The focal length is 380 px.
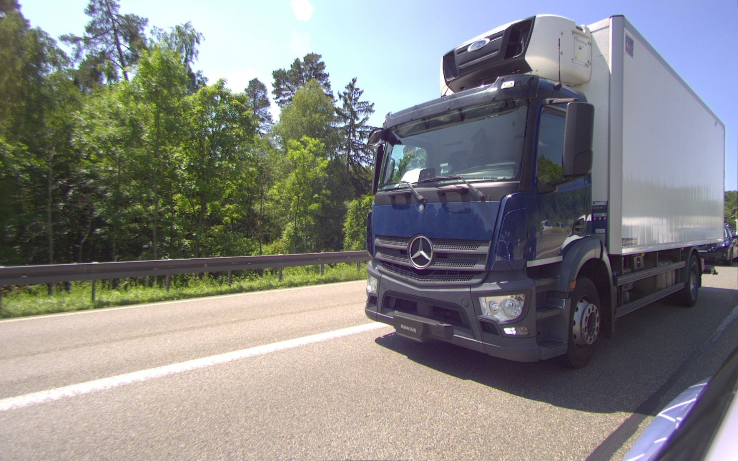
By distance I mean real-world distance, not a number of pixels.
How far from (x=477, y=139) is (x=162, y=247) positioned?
18.2 m

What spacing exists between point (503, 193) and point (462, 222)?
50 cm

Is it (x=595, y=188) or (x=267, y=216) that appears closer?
(x=595, y=188)

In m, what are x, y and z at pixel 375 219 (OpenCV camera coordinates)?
(0.16, -0.08, 5.09)

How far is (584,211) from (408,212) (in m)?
1.89

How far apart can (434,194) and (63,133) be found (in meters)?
24.9

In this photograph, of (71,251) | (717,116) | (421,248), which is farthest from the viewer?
(71,251)

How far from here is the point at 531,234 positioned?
11.8 ft

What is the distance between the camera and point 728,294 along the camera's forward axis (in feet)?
28.0

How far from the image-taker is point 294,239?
76.8ft

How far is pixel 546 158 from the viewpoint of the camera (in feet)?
13.9

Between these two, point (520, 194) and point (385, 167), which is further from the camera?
point (385, 167)

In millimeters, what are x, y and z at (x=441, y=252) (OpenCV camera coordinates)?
(828, 270, 4058)

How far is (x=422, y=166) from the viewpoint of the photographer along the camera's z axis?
452cm

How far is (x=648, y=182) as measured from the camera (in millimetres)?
5132

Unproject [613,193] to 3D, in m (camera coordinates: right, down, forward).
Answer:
(2.95, -0.38, 4.51)

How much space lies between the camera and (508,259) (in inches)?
138

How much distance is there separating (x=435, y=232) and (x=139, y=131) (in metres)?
16.2

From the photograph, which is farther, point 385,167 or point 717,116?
point 717,116

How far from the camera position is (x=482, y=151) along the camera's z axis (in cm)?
529

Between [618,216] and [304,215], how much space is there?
19957mm

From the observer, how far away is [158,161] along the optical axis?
15693mm

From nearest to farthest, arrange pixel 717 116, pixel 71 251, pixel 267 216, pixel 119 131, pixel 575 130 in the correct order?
pixel 575 130
pixel 717 116
pixel 119 131
pixel 71 251
pixel 267 216
